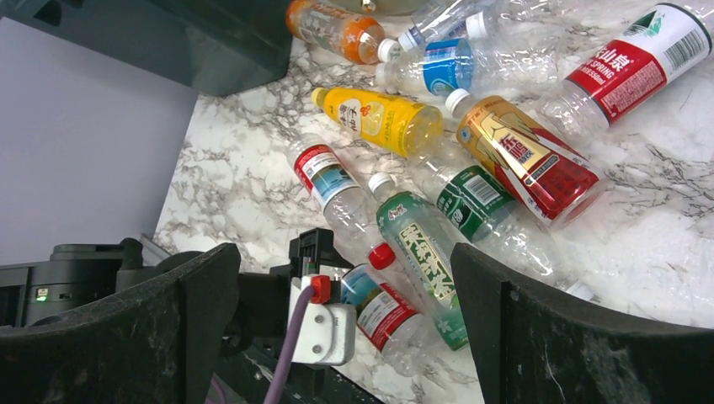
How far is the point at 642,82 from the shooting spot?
0.310 m

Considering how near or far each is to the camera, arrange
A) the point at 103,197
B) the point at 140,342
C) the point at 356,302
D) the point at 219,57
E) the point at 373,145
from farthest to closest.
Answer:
the point at 103,197 > the point at 219,57 > the point at 373,145 > the point at 356,302 > the point at 140,342

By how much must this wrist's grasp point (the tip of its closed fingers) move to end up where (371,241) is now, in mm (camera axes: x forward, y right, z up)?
(304, 22, -27)

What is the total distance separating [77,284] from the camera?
0.835 ft

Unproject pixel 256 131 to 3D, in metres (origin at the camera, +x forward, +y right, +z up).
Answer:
(0.670, -0.190, 0.134)

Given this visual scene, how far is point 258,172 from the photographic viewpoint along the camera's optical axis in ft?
2.122

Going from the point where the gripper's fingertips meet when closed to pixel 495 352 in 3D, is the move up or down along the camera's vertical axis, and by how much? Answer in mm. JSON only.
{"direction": "down", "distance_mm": 24}

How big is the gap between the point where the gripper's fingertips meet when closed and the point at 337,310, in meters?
0.123

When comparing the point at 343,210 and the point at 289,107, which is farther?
the point at 289,107

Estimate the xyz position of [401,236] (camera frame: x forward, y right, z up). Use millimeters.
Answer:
(401, 45, -35)

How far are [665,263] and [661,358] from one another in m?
0.360

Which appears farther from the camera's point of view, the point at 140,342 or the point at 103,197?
the point at 103,197

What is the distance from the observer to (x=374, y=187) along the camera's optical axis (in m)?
0.451

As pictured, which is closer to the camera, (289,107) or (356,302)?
(356,302)

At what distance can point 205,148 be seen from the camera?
0.752 metres

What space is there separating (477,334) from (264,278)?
9.34 inches

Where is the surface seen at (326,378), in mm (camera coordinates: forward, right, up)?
(499, -46, -239)

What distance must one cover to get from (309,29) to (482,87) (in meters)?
0.282

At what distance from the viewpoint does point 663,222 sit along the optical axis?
327 millimetres

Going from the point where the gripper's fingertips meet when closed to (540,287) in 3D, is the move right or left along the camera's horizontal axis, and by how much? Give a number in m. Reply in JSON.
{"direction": "right", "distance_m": 0.054}

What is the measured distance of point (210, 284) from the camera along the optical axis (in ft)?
0.393

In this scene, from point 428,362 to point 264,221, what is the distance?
1.136 feet

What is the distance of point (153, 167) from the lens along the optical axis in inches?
32.14

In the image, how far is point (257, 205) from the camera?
2.082ft

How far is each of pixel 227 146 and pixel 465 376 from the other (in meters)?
0.573

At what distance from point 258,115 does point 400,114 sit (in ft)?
1.160

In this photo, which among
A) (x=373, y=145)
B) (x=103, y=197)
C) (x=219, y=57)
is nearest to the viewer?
(x=373, y=145)
